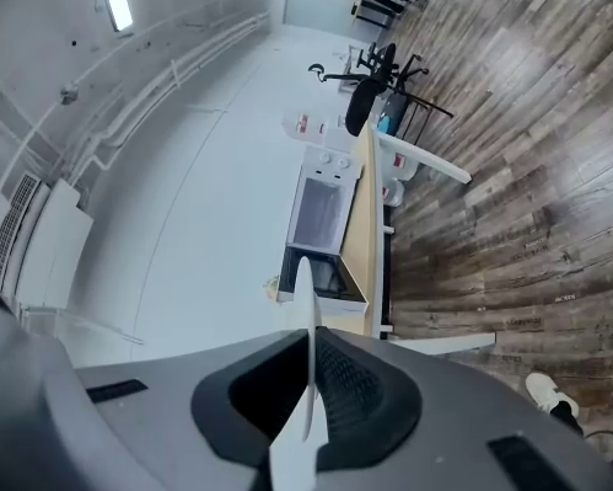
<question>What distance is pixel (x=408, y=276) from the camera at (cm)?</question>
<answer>about 132.2 cm</answer>
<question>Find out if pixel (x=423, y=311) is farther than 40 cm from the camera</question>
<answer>yes</answer>
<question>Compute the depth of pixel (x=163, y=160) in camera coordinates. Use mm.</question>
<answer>about 1632 mm</answer>
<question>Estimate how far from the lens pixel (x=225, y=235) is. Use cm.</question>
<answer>about 151.1 cm</answer>
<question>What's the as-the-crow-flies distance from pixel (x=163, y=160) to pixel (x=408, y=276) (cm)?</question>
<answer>about 265.5 cm</answer>
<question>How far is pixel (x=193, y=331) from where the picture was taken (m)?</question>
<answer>about 1.263 m</answer>
